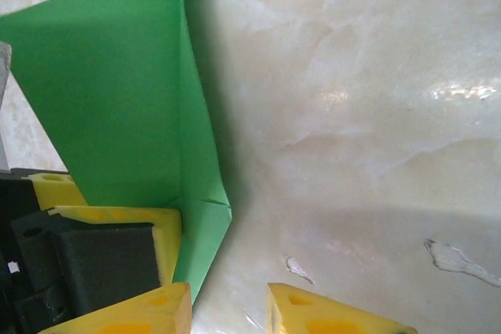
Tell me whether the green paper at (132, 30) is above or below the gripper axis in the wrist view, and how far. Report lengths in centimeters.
6.5 centimeters up
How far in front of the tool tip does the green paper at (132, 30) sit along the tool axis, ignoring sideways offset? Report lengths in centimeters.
About 8.0 centimeters
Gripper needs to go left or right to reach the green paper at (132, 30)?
Left
